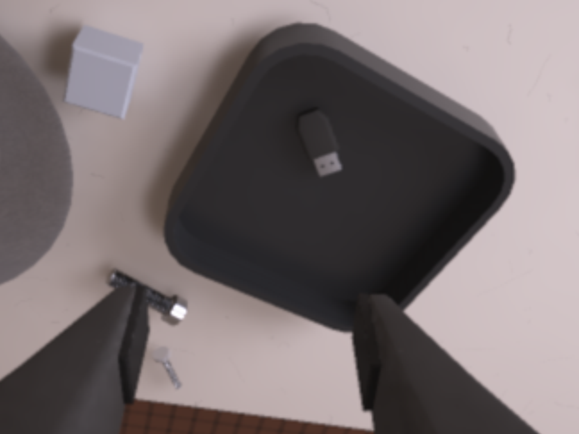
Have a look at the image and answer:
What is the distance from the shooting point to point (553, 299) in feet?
1.404

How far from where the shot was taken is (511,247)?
40.1cm

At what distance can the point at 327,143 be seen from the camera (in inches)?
13.44

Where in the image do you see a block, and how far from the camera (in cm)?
[102,72], 29.4 cm

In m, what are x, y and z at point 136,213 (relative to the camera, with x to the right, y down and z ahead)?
(-0.088, -0.002, 0.373)

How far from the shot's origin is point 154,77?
1.072 ft

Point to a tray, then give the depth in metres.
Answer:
[342, 215], 0.377 metres

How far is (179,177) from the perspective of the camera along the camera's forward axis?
0.356 metres

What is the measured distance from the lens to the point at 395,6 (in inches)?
12.35

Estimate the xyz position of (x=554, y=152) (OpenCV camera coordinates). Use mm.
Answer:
(145, -35, 365)

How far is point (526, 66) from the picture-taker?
1.099ft

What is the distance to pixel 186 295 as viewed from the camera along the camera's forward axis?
41.0cm
